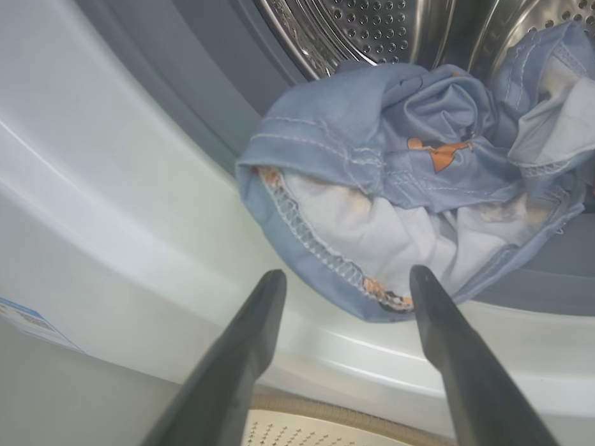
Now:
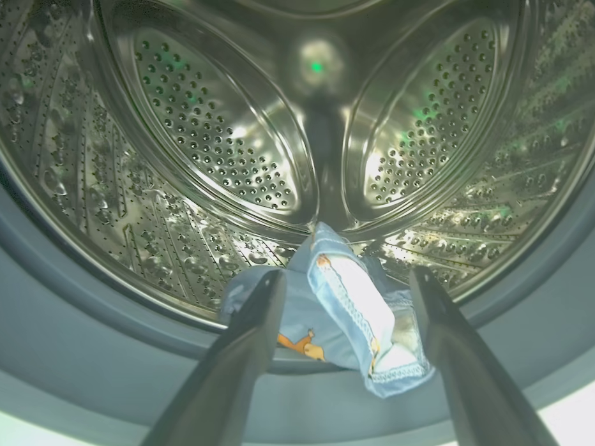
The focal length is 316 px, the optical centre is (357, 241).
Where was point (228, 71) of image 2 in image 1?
out of view
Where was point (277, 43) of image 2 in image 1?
out of view
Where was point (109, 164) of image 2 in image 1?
out of view
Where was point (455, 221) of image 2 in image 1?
out of view
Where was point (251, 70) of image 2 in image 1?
out of view
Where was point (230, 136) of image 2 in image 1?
out of view
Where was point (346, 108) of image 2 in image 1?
out of view
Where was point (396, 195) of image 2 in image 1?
hidden
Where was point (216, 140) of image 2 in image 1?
out of view
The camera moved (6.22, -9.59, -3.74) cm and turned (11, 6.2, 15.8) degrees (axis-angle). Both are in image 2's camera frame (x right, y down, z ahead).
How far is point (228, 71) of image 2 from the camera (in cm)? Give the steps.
In image 1: out of view, so can't triangulate
Estimated depth ≈ 37.9 cm
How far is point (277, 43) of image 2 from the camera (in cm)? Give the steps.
In image 1: out of view, so can't triangulate
Estimated depth ≈ 35.9 cm
